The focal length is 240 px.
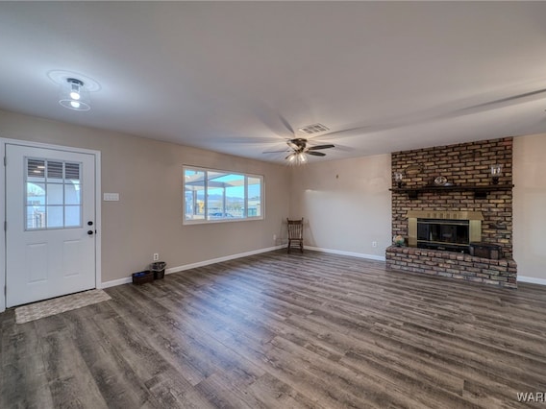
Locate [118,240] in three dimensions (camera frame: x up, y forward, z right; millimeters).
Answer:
(-589, 3869, -2534)

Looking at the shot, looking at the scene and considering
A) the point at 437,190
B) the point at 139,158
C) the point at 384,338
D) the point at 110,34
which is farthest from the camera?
the point at 437,190

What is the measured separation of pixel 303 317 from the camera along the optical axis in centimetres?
287

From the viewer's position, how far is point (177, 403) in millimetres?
1613

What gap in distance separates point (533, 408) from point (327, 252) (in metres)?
4.79

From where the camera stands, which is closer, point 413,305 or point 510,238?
point 413,305

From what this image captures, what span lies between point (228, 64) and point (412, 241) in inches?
199

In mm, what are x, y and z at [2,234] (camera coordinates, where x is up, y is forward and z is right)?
(-377, 2887, -3380)

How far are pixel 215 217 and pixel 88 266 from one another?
8.05 feet

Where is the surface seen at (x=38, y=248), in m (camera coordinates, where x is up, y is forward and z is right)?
(-0.59, 3.16, -3.18)

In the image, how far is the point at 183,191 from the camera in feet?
15.5

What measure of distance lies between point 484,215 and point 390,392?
14.3ft

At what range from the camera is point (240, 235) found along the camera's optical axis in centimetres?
592

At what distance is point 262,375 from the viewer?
1898mm

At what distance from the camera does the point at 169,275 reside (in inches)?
173

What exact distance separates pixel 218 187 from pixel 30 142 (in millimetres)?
3124

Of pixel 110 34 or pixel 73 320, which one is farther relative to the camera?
pixel 73 320

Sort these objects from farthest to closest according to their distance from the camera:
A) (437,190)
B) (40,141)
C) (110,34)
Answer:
(437,190), (40,141), (110,34)

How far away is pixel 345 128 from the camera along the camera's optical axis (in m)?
3.65

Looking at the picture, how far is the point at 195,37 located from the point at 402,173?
5034 millimetres

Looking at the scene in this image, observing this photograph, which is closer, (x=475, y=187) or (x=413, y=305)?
(x=413, y=305)

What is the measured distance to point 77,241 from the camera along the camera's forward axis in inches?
136

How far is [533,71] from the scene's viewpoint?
7.17 ft
